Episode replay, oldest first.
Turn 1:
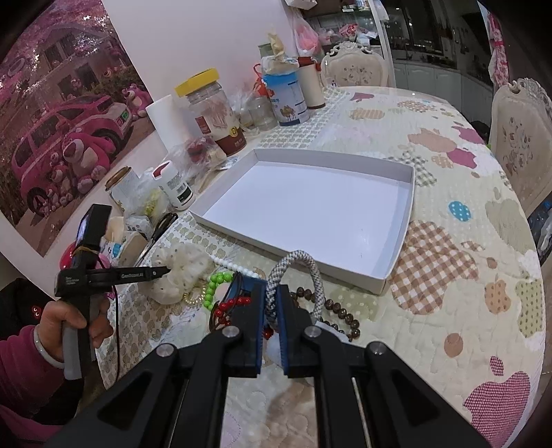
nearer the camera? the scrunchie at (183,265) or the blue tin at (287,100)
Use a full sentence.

Of the two, the scrunchie at (183,265) and the blue tin at (287,100), the one nearest the camera is the scrunchie.

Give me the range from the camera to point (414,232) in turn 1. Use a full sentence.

Along the camera's viewing axis, point (414,232) in turn 1 is 222 mm out.

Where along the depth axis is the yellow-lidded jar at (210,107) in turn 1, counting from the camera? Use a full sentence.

Judging by eye, the yellow-lidded jar at (210,107) in turn 1 is 457 mm from the camera.

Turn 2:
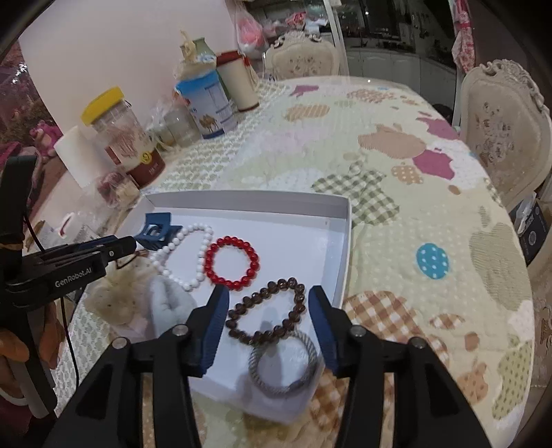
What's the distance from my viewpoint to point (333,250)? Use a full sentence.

Along the camera's viewing axis, point (333,250) is 204 mm out.

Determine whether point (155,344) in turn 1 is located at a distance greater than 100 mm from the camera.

yep

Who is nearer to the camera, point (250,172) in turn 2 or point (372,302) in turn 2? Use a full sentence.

Between point (250,172) in turn 2 and point (372,302) in turn 2, the one more in the foreground is point (372,302) in turn 2.

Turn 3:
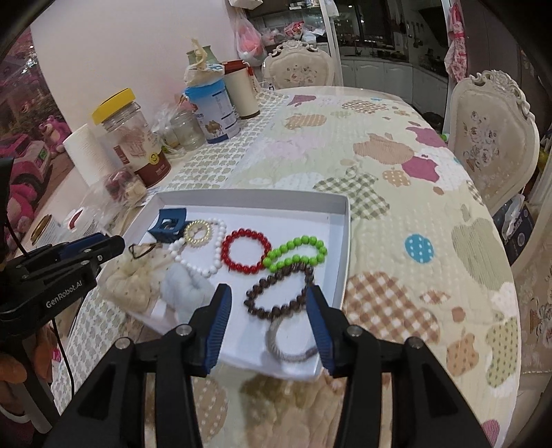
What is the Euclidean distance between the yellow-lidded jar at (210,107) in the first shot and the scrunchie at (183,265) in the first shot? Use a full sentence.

The straight-line distance between the yellow-lidded jar at (210,107) in the first shot and the scrunchie at (183,265) in the first shot is 415 mm.

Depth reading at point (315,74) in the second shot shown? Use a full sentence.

Relative to the camera, point (315,74) in the second shot shown sits at a depth of 1030 mm.

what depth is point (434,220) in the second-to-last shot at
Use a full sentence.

The camera sees point (434,220) in the second-to-last shot at a depth of 187 mm.

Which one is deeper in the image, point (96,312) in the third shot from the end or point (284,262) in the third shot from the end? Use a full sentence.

Depth comparison of point (284,262) in the third shot from the end and point (96,312) in the third shot from the end: the farther is point (96,312) in the third shot from the end.

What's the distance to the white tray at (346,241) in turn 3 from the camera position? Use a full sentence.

The distance between the lens and the white tray at (346,241) in turn 3 is 209 mm.

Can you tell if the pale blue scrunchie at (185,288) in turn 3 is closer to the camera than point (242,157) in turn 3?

yep

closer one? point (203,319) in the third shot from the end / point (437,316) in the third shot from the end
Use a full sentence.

In the comparison between point (203,319) in the third shot from the end and point (437,316) in the third shot from the end, the closer to the camera is point (437,316) in the third shot from the end.

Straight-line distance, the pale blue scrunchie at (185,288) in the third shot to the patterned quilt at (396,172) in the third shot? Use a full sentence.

The distance from the pale blue scrunchie at (185,288) in the third shot to the patterned quilt at (396,172) in the third shot is 348 mm.

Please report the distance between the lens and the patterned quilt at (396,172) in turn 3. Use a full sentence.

Judging by eye, the patterned quilt at (396,172) in turn 3 is 291 mm from the camera.

